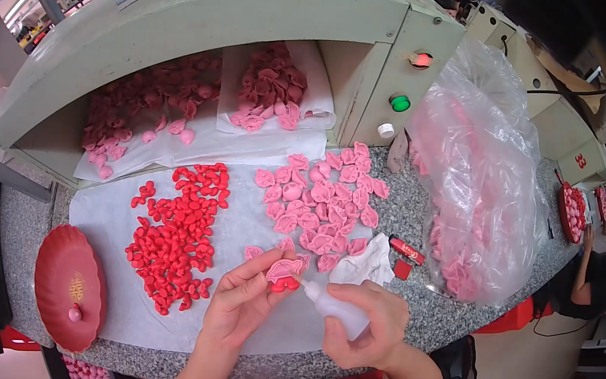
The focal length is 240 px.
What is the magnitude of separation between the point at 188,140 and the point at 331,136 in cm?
25.2

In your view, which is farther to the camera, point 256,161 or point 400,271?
point 256,161

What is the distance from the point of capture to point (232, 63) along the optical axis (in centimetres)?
42.8

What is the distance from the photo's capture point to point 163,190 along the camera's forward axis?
361mm

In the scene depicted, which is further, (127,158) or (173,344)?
(127,158)

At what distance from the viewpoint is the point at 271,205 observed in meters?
0.362

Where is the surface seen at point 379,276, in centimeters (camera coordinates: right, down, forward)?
(12.0, 13.0, 33.4)

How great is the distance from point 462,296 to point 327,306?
31.2cm

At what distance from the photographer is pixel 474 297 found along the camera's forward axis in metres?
0.309

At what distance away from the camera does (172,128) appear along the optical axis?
0.374 meters

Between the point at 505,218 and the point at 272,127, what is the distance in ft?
1.400

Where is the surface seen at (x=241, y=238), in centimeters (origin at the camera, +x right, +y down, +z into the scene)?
(-9.4, 7.3, 34.5)

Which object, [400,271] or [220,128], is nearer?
[400,271]

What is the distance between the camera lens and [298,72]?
41.9 centimetres

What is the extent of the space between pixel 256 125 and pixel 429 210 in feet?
1.133

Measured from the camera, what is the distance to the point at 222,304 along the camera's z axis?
208 mm

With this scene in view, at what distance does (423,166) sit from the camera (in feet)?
1.352

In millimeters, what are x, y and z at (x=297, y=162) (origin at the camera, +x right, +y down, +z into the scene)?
(-9, -44, 391)

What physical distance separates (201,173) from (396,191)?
0.339 metres

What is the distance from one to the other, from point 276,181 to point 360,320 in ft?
0.836

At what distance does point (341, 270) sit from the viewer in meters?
0.339
